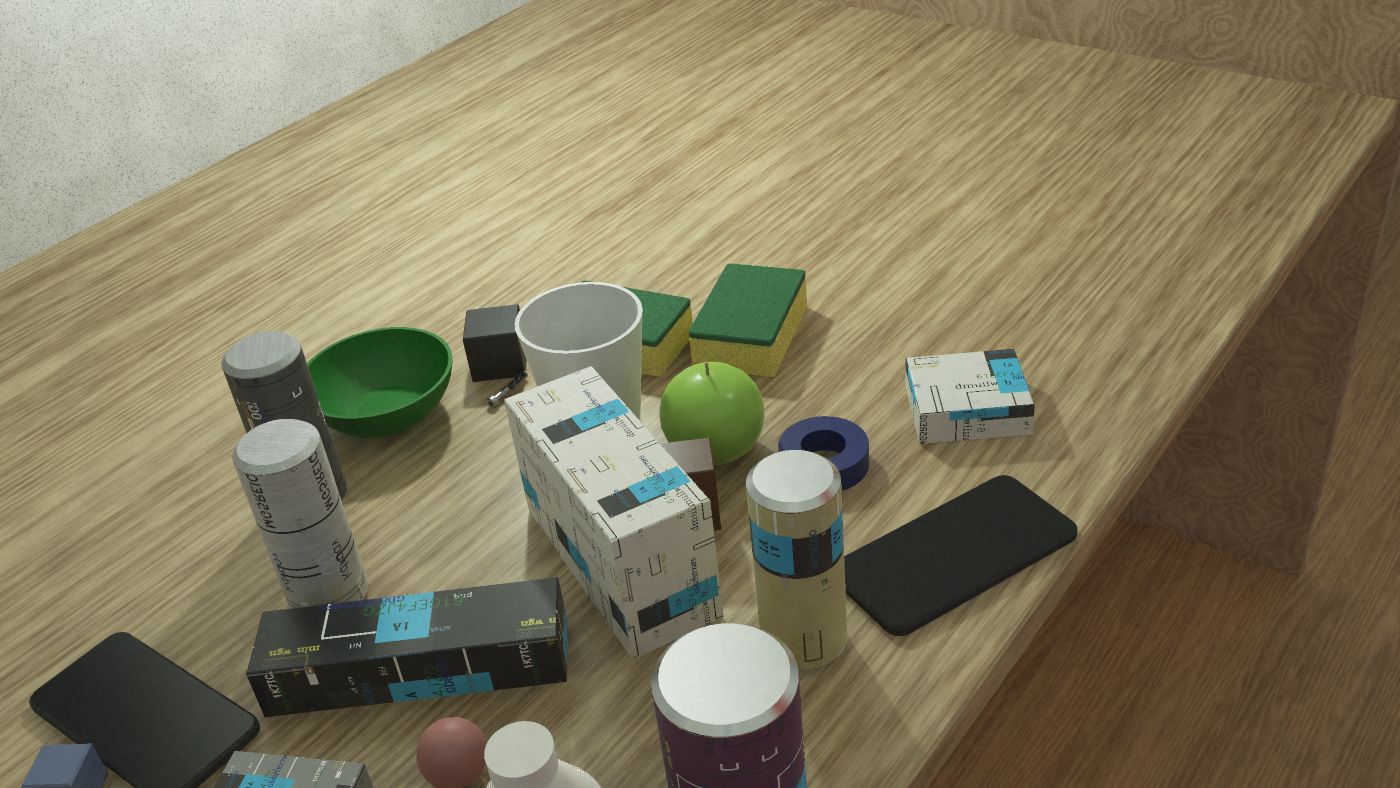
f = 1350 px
As seen in the photo, which lies farther from the camera: the spot at pixel column 351, row 206 or the cube at column 493, row 343? Return JSON.

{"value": "spot at pixel column 351, row 206"}

As seen in the photo, which lies farther from the camera: the box at column 968, row 396 or the can at column 799, row 554? Return JSON.

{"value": "box"}

As seen in the photo, which lies farther from the camera: the spot at pixel column 523, row 398 or the spot at pixel column 453, row 787? Return JSON.

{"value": "spot at pixel column 523, row 398"}

As seen in the photo, which lies farther from the camera: the spot at pixel column 355, row 667 or the spot at pixel column 563, row 320? Return JSON.

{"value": "spot at pixel column 563, row 320"}

